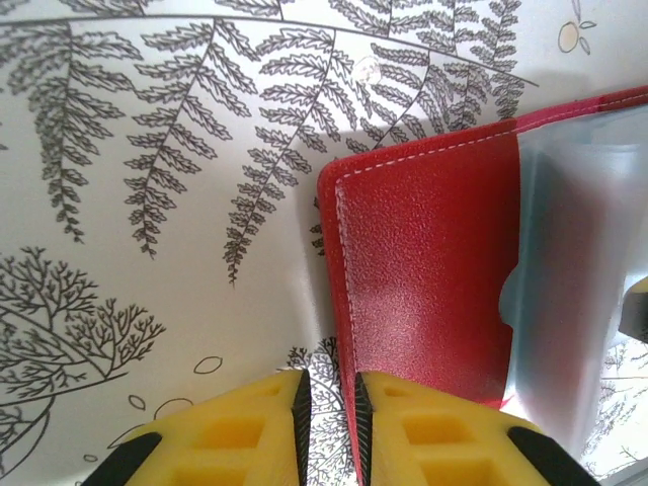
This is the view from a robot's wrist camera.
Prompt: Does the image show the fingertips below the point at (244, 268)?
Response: yes

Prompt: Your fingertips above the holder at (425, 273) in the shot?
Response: no

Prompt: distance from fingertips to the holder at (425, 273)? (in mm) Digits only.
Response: 38

